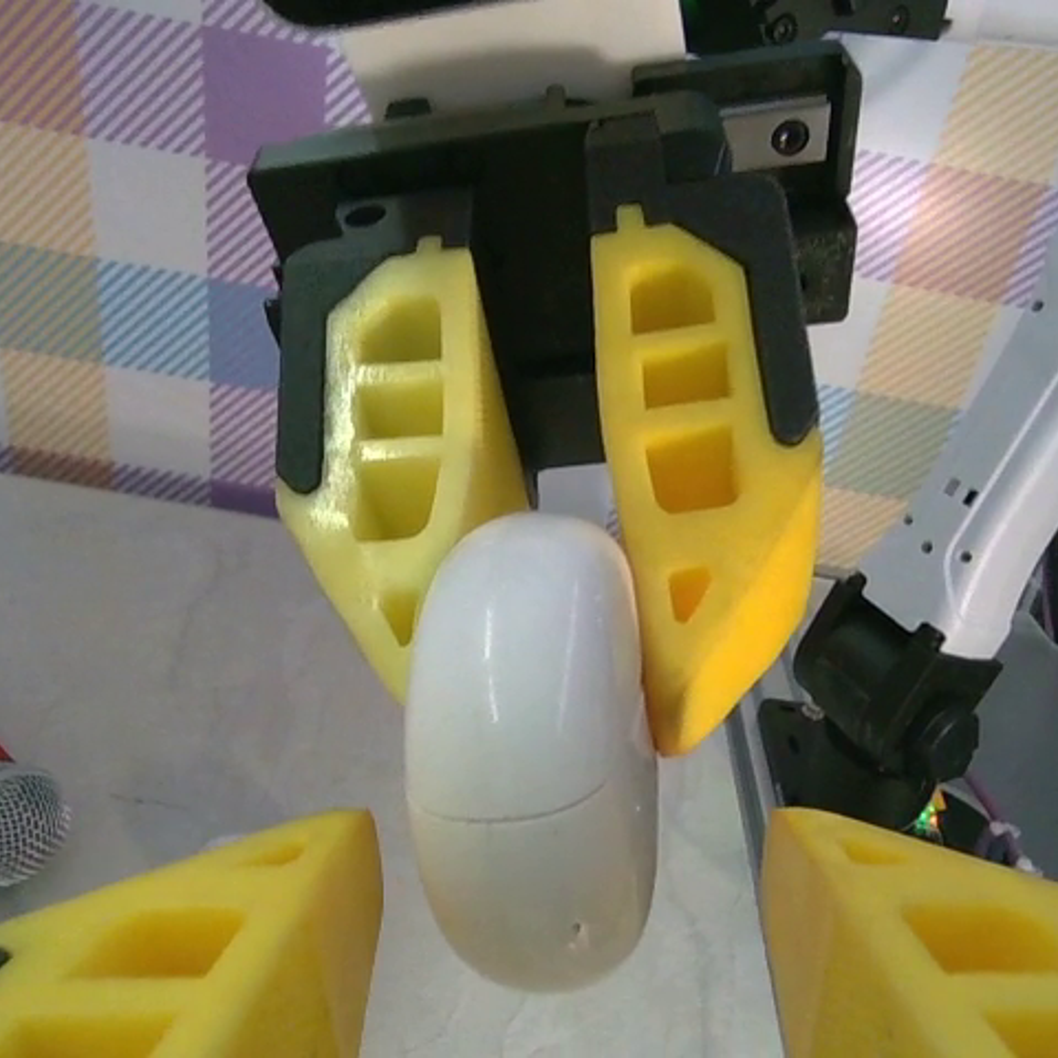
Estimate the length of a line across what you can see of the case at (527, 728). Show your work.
Actual size ≈ 4.4 cm
Endpoints: (516, 515), (542, 990)
Apparent size = √((542 - 516)² + (990 - 515)²) = 476 px
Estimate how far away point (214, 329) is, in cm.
70.0
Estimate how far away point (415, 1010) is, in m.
0.360
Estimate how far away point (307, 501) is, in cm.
10.4
